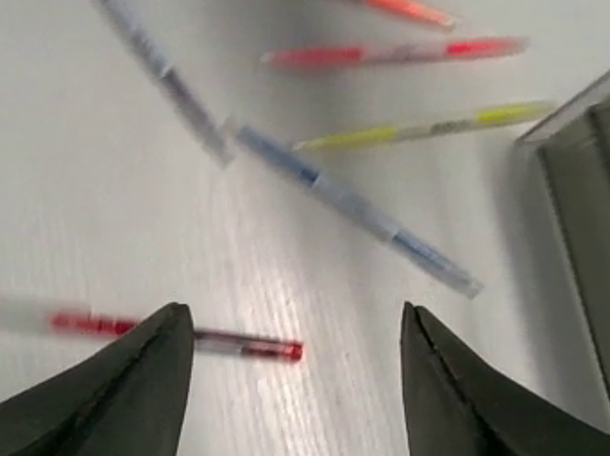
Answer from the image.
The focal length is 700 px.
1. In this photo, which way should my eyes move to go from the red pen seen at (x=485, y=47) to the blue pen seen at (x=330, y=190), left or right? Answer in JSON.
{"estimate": "left"}
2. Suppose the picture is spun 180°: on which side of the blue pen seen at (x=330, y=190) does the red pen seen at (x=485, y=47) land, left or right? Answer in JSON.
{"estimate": "left"}
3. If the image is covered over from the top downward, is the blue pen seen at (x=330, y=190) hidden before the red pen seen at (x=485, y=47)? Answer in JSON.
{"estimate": "no"}
